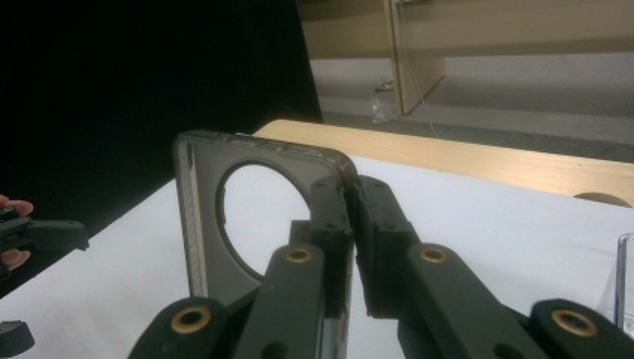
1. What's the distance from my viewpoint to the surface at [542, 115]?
~156 centimeters
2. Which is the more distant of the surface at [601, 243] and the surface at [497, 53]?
the surface at [497, 53]
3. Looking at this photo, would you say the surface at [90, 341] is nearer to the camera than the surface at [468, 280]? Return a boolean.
false
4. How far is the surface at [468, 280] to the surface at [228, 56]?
~146 centimeters
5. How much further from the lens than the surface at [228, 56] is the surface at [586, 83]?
~33 centimeters
